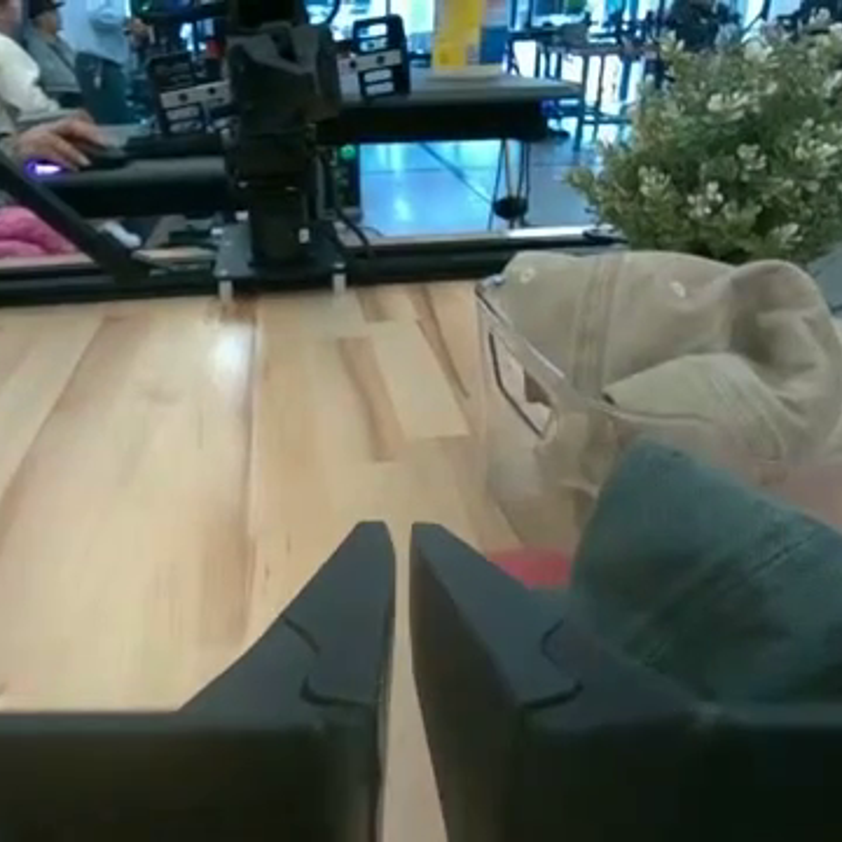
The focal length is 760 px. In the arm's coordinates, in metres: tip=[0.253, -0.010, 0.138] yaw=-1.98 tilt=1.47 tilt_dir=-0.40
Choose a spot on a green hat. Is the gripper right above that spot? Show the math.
Green hat: at (758, 611)
Where the gripper would land: below the picture
Gap right in the picture ≈ 0.083 m
Gap up in the picture ≈ 0.043 m
Picture right, in the arm's axes = (cos(yaw), sin(yaw)) = (cos(-1.98), sin(-1.98)) = (-0.398, -0.917)
Picture up, in the arm's axes = (-sin(yaw), cos(yaw)) = (0.917, -0.398)
Move = gap right * picture right + gap up * picture up = 0.083 * (-0.398, -0.917) + 0.043 * (0.917, -0.398) = (0.006, -0.093) m
Target = tip + move = (0.253, -0.010) + (0.006, -0.093) = (0.259, -0.103) m
Length of the move = sqrt(0.006^2 + (-0.093)^2) = 0.093 m
Lined up (within 0.02 m)? 0.093 >= 0.02, so no
